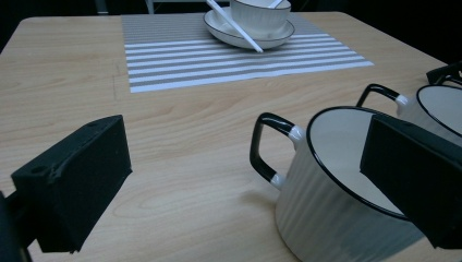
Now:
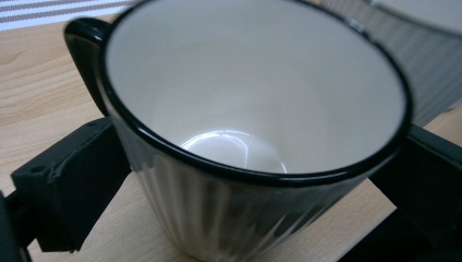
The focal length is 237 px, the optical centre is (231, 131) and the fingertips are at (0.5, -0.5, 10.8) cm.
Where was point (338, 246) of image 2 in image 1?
out of view
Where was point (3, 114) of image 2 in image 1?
[171, 149]
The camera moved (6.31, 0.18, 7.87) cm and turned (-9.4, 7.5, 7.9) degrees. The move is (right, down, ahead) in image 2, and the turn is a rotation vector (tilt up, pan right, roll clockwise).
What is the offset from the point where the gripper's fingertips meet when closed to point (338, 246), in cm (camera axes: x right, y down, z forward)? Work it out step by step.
Match in image 1: out of view, so can't triangulate
Depth ≈ 13.5 cm
Right of the camera = (x − centre x) × depth / focal length = (338 − 231) × 13.5 / 237 = 6.1 cm
Down from the camera = (y − centre y) × depth / focal length = (246 − 131) × 13.5 / 237 = 6.6 cm
Offset = (right, down, depth) − fingertips = (6.1, 6.6, 13.5) − (0.5, -0.5, 10.8) = (5.6, 7.1, 2.7) cm
Between the fingers? no
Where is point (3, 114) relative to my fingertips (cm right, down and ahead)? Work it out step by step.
Match in image 1: (171, 149)
Lens distortion: small
Corrected for the turn = (171, 149) rotated by (9.4, -7.5, -7.9) degrees = (137, 121)
Disparity in x = 137 − 3 = 134 px
Pixels from centre = 137 − 231 = -94 px
Depth = (focal length × move right − pixels from centre × move ahead) / disparity = (237 × 6.31 − (-94) × 7.87) / 134 = (1495.47 − (-739.78)) / 134 = 2235.25 / 134 = 16.7 cm
Right of the camera = (x − centre x) × depth / focal length = (3 − 231) × 16.7 / 237 = -16.1 cm
Down from the camera = (y − centre y) × depth / focal length = (114 − 131) × 16.7 / 237 = -1.2 cm
Offset = (right, down, depth) − fingertips = (-16.1, -1.2, 16.7) − (0.5, -0.5, 10.8) = (-16.6, -0.7, 5.9) cm
Between the fingers? no
